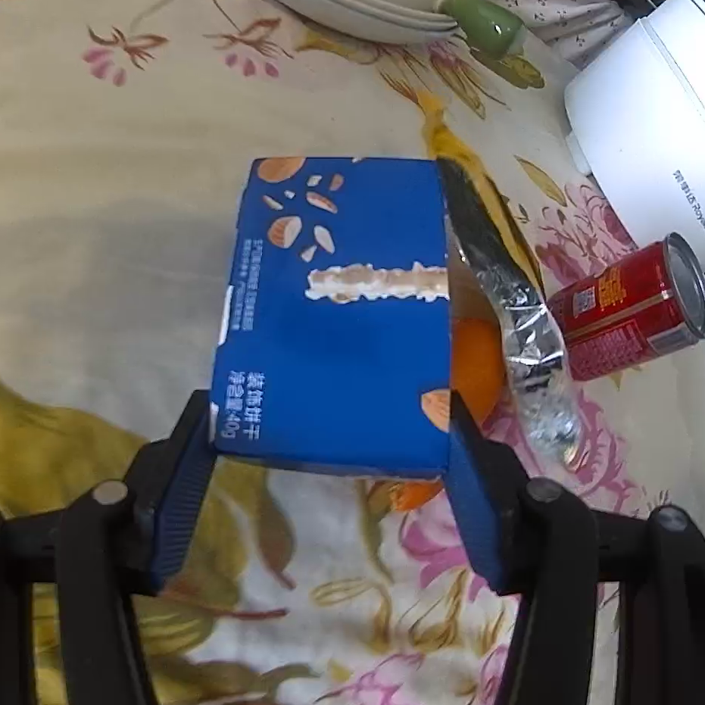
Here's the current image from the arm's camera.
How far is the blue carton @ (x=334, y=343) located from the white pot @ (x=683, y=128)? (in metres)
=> 0.295 m.
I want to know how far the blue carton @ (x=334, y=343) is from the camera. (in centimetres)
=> 11.0 cm.
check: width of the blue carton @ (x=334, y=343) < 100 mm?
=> Yes.
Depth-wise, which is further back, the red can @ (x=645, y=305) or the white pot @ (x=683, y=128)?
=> The white pot.
